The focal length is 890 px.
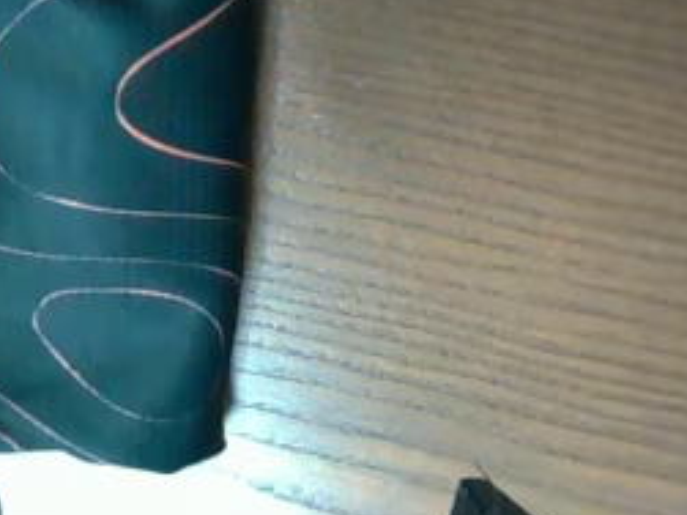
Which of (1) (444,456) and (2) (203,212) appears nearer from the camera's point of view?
(2) (203,212)

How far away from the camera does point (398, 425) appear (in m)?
0.23

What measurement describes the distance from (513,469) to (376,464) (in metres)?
0.04

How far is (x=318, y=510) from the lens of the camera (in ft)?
0.75

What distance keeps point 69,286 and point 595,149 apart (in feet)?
0.41

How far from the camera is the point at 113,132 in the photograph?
0.17 m

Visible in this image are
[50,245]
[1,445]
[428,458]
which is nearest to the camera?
[50,245]

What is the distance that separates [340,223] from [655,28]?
0.08 metres

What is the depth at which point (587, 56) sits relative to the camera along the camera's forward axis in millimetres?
209

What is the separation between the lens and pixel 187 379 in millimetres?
193

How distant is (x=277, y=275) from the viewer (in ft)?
0.70

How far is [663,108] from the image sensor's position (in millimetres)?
215

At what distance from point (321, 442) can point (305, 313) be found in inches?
1.33

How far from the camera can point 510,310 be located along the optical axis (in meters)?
0.22

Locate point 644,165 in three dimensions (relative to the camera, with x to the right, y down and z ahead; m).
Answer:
(0.069, -0.022, 0.217)

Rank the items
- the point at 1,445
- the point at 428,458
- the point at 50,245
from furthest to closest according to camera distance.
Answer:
the point at 428,458, the point at 1,445, the point at 50,245

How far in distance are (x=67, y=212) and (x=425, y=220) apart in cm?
8.4

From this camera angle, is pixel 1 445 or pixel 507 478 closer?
pixel 1 445

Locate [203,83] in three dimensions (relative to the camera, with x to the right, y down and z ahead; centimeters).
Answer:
(-2.8, -3.4, 17.3)

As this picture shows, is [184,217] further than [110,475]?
No

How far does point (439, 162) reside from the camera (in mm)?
211

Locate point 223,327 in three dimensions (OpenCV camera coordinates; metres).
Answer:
(-0.027, 0.015, 0.194)

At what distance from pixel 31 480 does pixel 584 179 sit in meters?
0.15
